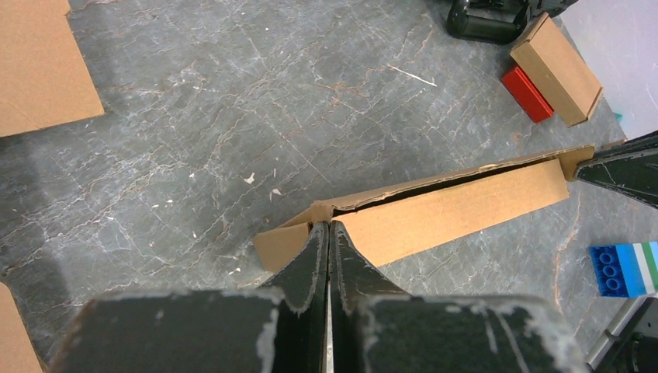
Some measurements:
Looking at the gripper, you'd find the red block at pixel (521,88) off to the right in this shot.
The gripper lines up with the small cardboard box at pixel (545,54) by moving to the right.
